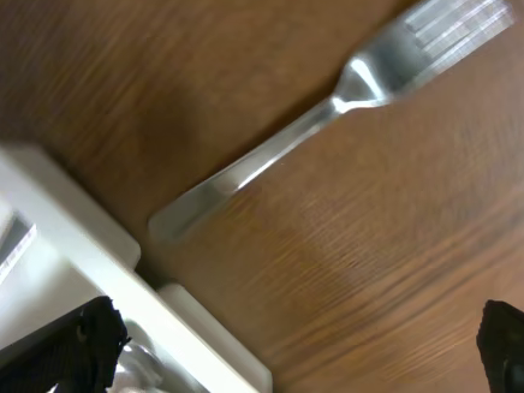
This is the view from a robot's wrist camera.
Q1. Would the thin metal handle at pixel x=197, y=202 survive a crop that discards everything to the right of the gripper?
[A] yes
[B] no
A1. A

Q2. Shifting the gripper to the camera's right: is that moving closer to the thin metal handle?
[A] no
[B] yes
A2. A

